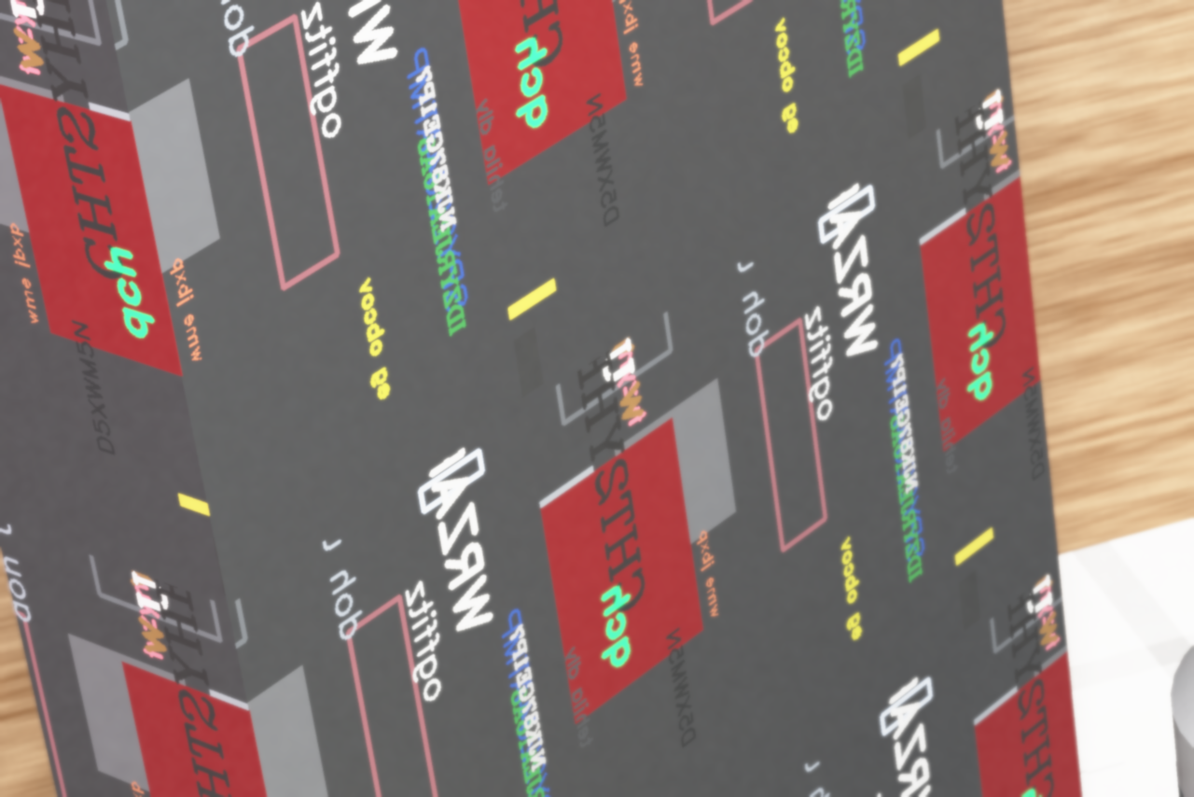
Query: Is the spot at column 364, row 454 in front of the spot at column 1174, row 317, as seen from the camera? Return a boolean.
Result: true
Query: distance from camera to the spot at column 493, row 468? Roughly is fine. Tell me briefly.
Result: Depth: 72 cm.
Query: Camera-to-spot at column 724, row 667 range? Roughly is fine. Tell me briefly.
Result: Its depth is about 78 cm.
Query: Tell me how far into the scene the spot at column 981, row 727 sits, measured from the camera. Roughly is fine. Tell me briefly.
Result: It's roughly 84 cm from the lens.
Query: Can you measure the spot at column 364, row 454 to the spot at column 326, row 598? Roughly is fine. Tell me briefly.
Result: I get 2 cm.
Query: Distance, the spot at column 148, row 752 to the spot at column 1174, row 317? Roughly is fine. Tell me briefly.
Result: Roughly 49 cm in a straight line.
Query: How far is the spot at column 493, row 468 to the spot at column 981, row 727? Roughly is fine. Tell me briefly.
Result: I get 15 cm.
Query: How far off is the spot at column 148, row 752 from whoever took this picture? Roughly is fine. Tell me briefly.
Result: The spot at column 148, row 752 sits about 72 cm away.
